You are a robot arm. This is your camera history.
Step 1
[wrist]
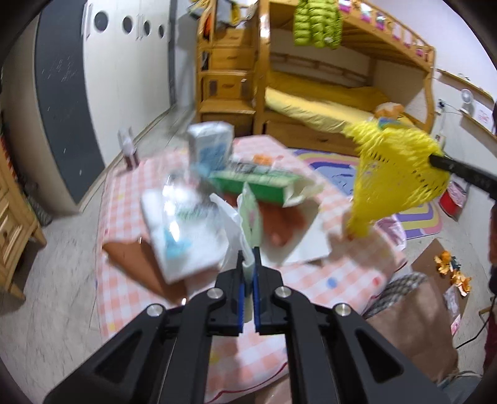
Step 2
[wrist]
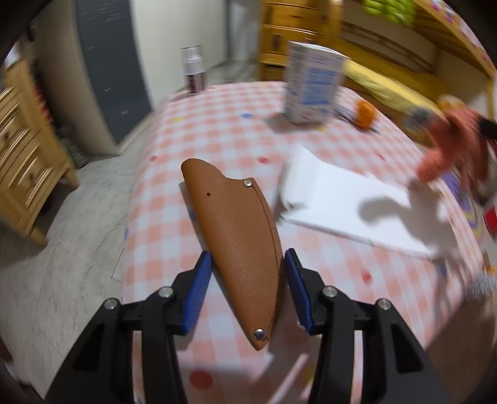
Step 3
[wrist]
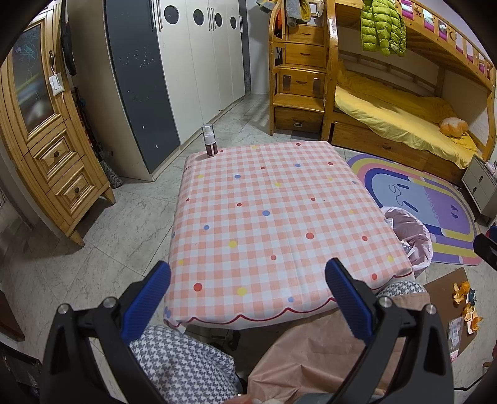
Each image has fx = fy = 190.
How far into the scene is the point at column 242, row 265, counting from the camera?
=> 31.2 cm
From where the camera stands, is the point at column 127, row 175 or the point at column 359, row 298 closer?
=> the point at column 359, row 298
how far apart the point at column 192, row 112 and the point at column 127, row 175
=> 72.6 cm
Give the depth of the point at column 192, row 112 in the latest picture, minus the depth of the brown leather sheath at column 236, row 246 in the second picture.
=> 127.1 cm
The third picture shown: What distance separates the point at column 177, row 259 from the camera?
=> 33.1 cm
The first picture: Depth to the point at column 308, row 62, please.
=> 200.5 cm
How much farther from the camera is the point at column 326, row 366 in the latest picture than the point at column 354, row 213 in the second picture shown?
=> 7.2 cm
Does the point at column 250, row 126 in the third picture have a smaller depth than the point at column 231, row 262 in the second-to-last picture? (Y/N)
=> N
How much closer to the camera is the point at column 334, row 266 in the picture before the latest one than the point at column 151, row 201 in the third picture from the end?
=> 6.5 cm
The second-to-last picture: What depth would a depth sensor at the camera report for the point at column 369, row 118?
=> 21.5 cm
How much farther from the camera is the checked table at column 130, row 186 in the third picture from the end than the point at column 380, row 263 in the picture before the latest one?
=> 20.8 cm
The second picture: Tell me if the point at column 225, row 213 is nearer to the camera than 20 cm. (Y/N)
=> Y
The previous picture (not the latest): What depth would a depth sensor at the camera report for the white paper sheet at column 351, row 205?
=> 15.5 cm
